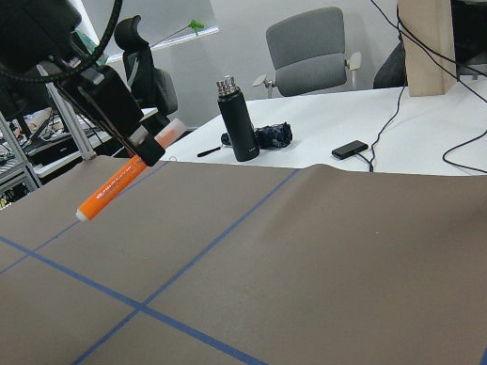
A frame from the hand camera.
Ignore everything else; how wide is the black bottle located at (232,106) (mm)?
68 mm
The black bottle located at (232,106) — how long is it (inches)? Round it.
9 in
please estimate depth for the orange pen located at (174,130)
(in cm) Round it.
39 cm
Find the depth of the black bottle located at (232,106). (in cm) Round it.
114 cm
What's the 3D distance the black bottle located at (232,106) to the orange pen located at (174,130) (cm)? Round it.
79 cm
